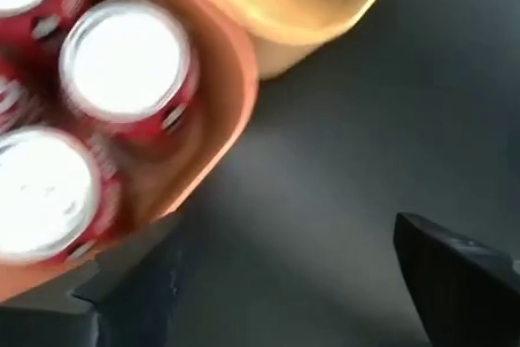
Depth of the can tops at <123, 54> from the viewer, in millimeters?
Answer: About 169 millimeters from the camera.
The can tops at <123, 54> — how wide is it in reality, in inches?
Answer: 2.3 inches wide.
